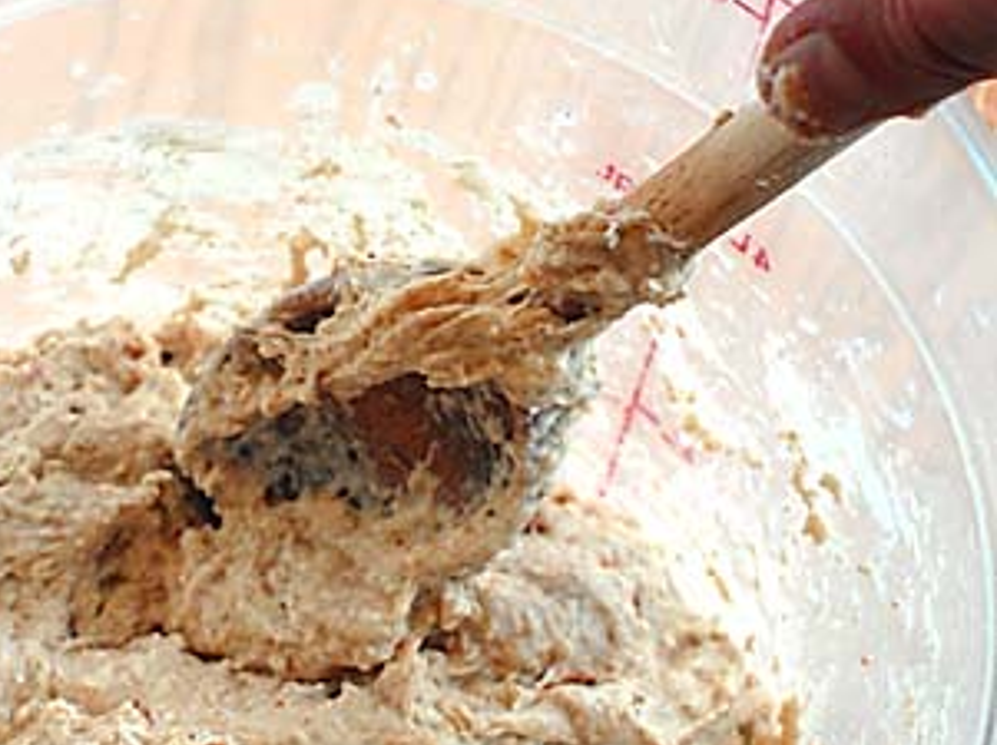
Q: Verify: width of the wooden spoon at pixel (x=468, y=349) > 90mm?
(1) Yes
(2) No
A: (2) No
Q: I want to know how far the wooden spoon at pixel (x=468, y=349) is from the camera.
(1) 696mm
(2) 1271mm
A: (1) 696mm
